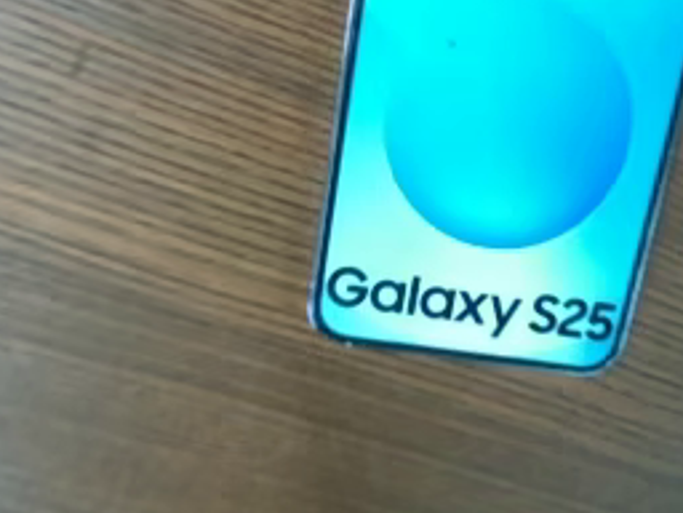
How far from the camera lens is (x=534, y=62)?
17.5 centimetres

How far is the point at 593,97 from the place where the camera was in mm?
176

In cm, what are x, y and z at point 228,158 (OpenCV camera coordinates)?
(-2.4, -2.0, 18.6)

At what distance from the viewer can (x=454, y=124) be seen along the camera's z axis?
177 millimetres

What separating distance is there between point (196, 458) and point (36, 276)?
5.4cm

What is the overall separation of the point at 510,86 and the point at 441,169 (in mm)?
21

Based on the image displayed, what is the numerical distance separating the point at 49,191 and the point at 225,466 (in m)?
0.07

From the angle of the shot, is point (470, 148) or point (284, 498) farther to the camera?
point (284, 498)

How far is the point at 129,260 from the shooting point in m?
0.19

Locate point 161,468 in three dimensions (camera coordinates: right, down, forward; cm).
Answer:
(-4.2, 5.0, 20.2)

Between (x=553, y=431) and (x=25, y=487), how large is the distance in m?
0.12

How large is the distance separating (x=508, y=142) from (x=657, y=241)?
4.5 centimetres

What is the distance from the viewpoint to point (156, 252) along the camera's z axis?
19.0cm

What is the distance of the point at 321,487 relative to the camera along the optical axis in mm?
204

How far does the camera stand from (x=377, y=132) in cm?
17.8

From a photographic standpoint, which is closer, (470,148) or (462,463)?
(470,148)

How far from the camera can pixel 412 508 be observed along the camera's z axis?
206mm

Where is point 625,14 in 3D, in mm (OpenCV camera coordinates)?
(57, -48, 173)

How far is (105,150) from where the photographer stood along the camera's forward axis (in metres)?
0.18

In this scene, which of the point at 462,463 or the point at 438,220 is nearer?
the point at 438,220

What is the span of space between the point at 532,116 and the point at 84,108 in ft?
0.30
